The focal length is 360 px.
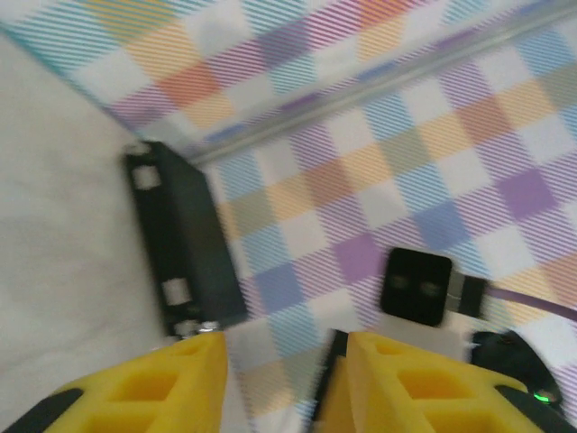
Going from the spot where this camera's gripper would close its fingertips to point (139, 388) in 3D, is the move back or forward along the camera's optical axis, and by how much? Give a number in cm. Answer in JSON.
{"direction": "back", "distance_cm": 2.1}

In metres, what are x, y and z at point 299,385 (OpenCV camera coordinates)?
(0.032, 0.328, 0.689)

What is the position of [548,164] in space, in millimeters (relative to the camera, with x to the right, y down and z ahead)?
(531, -106, 701)

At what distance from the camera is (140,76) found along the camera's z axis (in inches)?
21.29

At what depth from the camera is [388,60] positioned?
0.738 meters

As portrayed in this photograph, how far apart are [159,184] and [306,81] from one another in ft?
1.247

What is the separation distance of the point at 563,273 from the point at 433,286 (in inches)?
25.05

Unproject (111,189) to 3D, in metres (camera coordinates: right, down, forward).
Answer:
(-0.230, -0.037, 0.471)

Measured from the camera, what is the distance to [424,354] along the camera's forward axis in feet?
0.248

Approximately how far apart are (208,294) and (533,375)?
363mm

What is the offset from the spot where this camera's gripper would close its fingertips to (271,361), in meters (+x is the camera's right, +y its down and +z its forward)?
(-0.024, 0.252, 0.615)

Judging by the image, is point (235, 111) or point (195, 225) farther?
point (235, 111)

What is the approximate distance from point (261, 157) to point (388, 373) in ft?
2.494

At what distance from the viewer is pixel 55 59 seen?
459 mm

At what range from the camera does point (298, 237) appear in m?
0.754

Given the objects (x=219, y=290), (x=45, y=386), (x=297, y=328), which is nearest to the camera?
(x=45, y=386)

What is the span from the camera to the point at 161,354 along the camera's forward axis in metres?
0.077

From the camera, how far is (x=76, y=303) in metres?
0.333

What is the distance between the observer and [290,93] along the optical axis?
2.394 ft

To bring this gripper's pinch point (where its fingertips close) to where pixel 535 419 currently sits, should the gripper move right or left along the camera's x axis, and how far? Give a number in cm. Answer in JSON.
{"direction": "right", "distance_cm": 3.8}

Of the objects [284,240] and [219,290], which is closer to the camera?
[219,290]

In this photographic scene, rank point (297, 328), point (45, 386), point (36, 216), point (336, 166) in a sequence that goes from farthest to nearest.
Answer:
1. point (336, 166)
2. point (297, 328)
3. point (36, 216)
4. point (45, 386)

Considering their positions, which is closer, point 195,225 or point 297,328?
point 195,225

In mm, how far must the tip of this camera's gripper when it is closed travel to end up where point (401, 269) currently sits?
136

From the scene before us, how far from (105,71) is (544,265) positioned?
827mm

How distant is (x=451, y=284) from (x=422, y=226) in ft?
1.812

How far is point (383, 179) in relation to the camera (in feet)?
2.464
